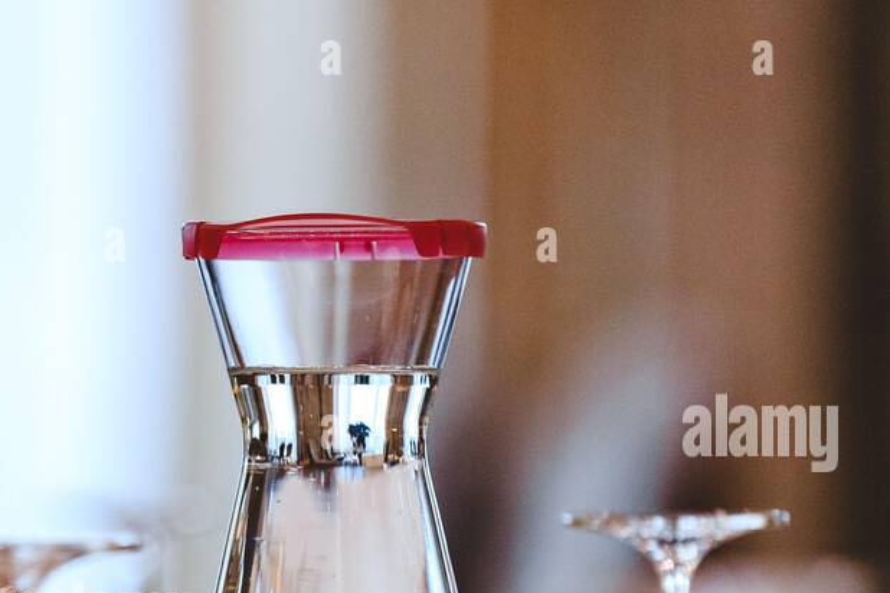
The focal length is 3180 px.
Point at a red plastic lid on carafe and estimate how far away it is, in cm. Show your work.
Pixel: (333, 236)
Opposite edges: (183, 236), (486, 236)
Size in pixels = 486 - 183 = 303 px
Physical size ≈ 9.4 cm
Distance from the camera = focal length * physical size / size in pixels = 3180 * 9.4 / 303 = 98.7 cm
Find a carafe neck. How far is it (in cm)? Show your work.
Pixel: (334, 416)
Opposite edges: (241, 416), (428, 418)
Size in pixels = sqrt((428 - 241)^2 + (418 - 416)^2) = 187 px
Physical size ≈ 6.0 cm
Distance from the camera = focal length * physical size / size in pixels = 3180 * 6.0 / 187 = 102.0 cm
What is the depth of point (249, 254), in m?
0.99
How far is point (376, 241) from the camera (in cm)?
98.5
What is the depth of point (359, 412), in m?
1.02
